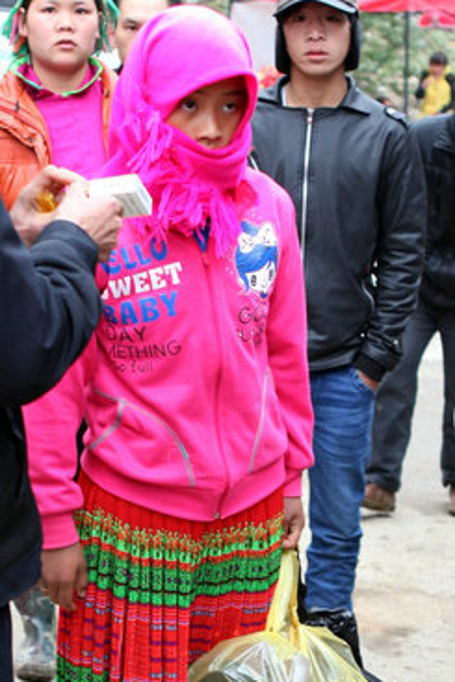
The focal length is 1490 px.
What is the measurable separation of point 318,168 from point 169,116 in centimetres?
183

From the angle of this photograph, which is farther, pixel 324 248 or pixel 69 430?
pixel 324 248

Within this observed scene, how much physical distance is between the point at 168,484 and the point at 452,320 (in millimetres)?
3668

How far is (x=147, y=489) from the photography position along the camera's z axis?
2862 mm

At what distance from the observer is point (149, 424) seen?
2.84 metres

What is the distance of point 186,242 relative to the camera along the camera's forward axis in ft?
9.42

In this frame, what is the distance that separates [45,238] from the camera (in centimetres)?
232

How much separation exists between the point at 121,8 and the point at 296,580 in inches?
106

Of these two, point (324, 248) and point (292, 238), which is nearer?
point (292, 238)

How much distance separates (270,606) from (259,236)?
77cm

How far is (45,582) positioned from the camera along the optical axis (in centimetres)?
287

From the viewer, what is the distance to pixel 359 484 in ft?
15.2

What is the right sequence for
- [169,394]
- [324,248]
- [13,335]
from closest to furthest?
[13,335], [169,394], [324,248]

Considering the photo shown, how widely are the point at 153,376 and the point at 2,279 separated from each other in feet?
2.73

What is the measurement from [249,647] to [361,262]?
6.61 feet

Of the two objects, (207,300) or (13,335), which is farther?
(207,300)

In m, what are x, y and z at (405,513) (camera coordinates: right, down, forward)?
(0.79, 0.76, 6.52)

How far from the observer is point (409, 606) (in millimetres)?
5331

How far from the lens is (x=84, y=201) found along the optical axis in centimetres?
244

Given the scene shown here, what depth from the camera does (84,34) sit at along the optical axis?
12.6 ft

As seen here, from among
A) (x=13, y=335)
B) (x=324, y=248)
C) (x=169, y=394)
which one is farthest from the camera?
(x=324, y=248)

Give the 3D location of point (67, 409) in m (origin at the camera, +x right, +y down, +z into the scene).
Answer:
(-0.30, 0.13, 2.85)

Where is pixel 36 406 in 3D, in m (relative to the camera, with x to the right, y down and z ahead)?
(-0.36, 0.12, 2.84)
